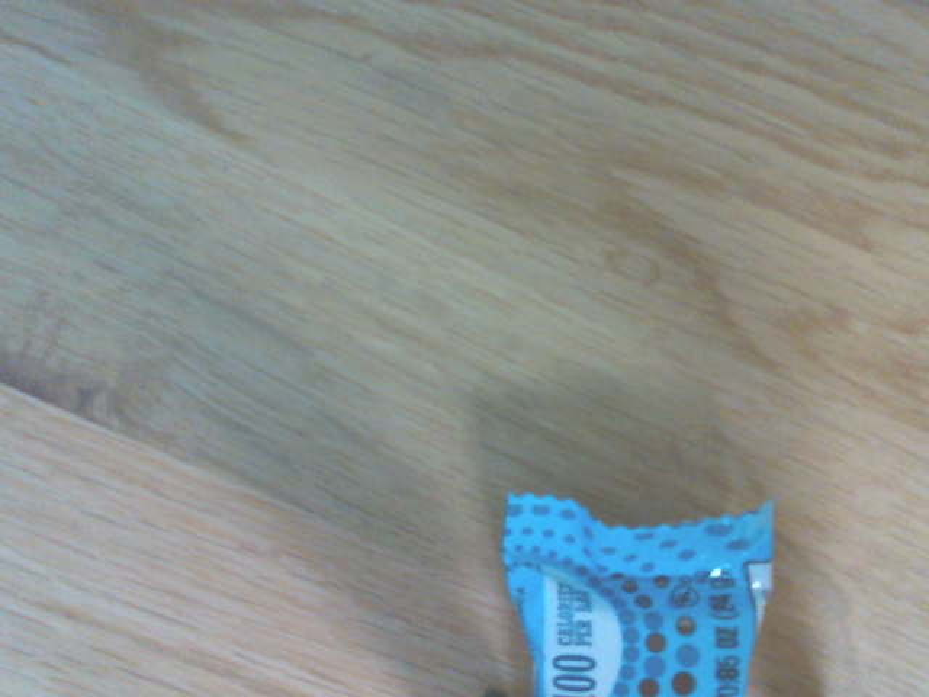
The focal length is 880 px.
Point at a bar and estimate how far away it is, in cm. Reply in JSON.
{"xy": [640, 610], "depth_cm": 12.6}
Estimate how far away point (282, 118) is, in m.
0.14
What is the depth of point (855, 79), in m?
0.14
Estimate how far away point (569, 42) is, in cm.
13.8
